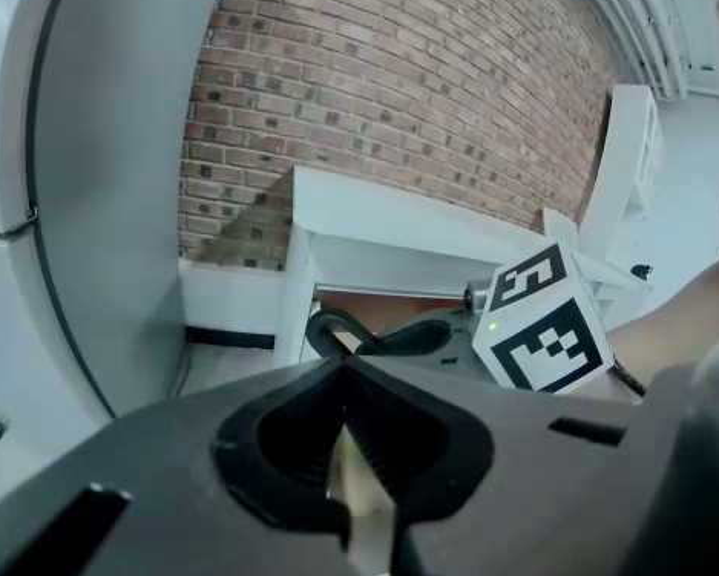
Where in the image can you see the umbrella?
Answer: I don't see the umbrella anywhere in the frame.
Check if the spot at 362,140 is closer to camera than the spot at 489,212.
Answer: yes
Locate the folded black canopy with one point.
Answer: I can't see the folded black canopy here.
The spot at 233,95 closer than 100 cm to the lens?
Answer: yes
